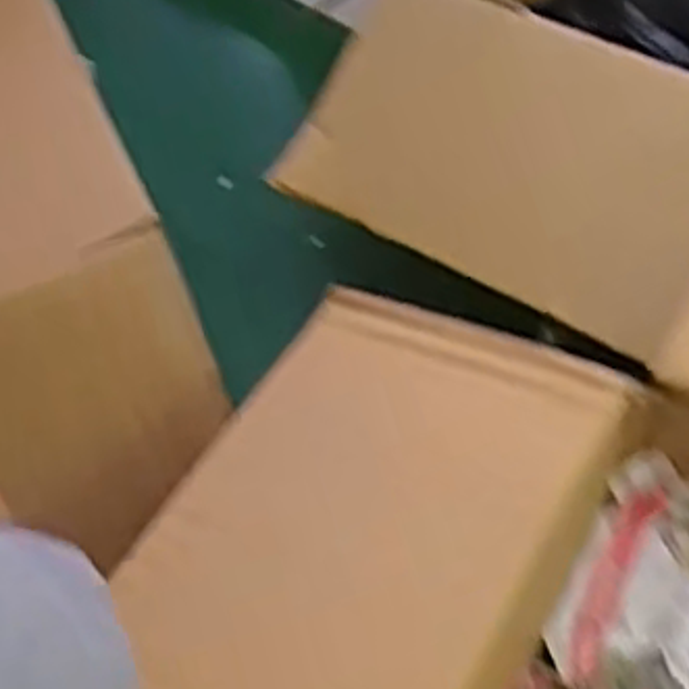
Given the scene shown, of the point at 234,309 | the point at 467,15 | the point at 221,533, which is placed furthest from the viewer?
the point at 234,309

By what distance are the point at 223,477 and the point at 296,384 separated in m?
0.062

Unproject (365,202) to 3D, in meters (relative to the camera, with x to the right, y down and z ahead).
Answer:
(0.017, -0.113, 0.942)

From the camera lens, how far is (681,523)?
65.1 cm

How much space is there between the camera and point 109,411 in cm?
75.7

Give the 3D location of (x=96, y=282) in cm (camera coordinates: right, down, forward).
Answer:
(-14.3, -3.7, 69.5)

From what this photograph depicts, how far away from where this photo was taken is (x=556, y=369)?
1.973ft

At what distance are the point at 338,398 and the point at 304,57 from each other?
0.745 metres

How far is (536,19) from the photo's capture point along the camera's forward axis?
82.6 cm

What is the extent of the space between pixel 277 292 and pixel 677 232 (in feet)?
1.089

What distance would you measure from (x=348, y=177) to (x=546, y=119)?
16.0 cm

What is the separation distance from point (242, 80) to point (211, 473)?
810 millimetres

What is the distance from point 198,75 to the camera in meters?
1.344

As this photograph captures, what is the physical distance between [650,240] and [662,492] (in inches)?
13.42

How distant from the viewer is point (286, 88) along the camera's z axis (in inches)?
52.09

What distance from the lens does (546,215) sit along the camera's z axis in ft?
3.068

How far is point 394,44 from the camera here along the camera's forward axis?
834mm

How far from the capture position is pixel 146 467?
78.5 centimetres

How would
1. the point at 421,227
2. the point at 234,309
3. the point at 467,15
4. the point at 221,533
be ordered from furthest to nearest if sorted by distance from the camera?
1. the point at 234,309
2. the point at 421,227
3. the point at 467,15
4. the point at 221,533

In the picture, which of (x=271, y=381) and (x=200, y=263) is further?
(x=200, y=263)

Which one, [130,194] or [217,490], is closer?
[217,490]

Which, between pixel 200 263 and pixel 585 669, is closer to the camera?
pixel 585 669

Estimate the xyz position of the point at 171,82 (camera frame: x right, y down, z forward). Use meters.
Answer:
(-0.199, -0.304, 1.364)
